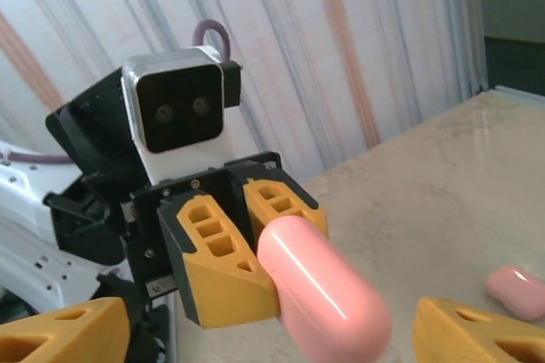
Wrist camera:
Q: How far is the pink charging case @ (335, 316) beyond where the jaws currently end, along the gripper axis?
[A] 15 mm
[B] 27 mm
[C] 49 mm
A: [A] 15 mm
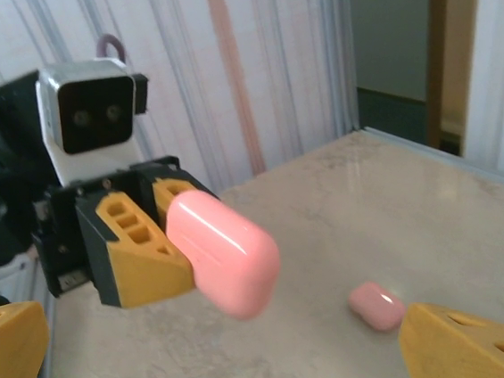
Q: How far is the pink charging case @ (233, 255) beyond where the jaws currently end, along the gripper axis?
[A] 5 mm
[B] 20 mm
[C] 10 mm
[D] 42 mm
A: [D] 42 mm
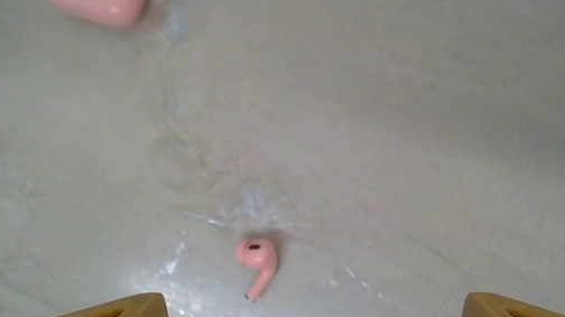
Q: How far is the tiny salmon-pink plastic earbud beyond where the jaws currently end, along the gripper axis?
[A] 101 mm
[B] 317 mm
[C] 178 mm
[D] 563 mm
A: [A] 101 mm
